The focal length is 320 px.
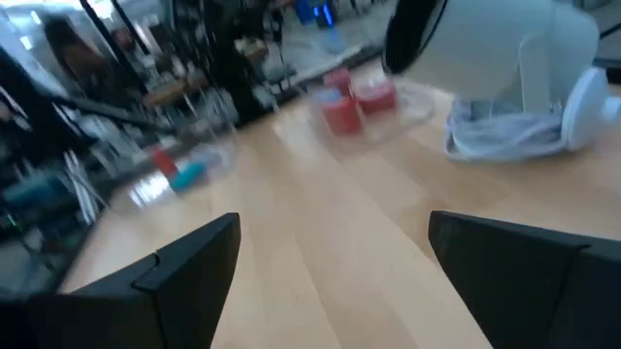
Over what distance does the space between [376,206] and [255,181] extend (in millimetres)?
210

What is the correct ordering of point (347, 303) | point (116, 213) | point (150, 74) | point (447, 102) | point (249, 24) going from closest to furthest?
point (347, 303) → point (447, 102) → point (249, 24) → point (116, 213) → point (150, 74)

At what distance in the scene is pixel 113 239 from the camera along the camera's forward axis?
19.49 inches

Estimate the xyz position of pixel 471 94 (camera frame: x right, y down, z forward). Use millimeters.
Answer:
(147, -72, 285)

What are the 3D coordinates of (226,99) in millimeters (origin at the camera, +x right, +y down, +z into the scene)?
(-183, -165, 699)

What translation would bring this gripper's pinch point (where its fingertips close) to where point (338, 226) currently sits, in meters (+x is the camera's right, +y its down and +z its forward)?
(0.019, 0.036, 0.217)

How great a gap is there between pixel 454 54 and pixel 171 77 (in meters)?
2.094

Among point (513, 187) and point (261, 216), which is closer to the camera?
point (513, 187)

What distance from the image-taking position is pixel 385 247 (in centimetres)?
27.9

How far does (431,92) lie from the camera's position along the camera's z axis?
0.489 m

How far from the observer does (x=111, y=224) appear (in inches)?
21.57

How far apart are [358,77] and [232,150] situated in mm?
311

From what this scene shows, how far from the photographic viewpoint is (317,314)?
25.0 cm

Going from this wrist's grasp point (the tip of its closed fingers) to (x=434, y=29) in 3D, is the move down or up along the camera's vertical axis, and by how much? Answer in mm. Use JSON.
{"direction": "up", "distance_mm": 125}

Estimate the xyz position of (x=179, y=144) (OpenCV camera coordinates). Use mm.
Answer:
(-293, -66, 716)

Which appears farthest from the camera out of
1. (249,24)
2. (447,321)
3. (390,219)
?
(249,24)

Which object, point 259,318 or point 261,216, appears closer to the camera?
point 259,318

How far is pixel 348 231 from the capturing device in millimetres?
313

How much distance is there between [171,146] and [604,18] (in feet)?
10.437

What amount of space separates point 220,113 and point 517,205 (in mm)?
611

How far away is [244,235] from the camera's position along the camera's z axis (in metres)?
0.375

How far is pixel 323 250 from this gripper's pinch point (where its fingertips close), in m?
0.204

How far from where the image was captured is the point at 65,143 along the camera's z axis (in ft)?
2.123

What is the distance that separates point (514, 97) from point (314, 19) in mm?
5922

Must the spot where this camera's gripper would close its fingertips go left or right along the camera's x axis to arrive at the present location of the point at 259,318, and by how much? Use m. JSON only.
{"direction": "left", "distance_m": 0.053}

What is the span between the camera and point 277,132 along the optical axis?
60.1cm

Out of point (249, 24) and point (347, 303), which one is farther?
point (249, 24)
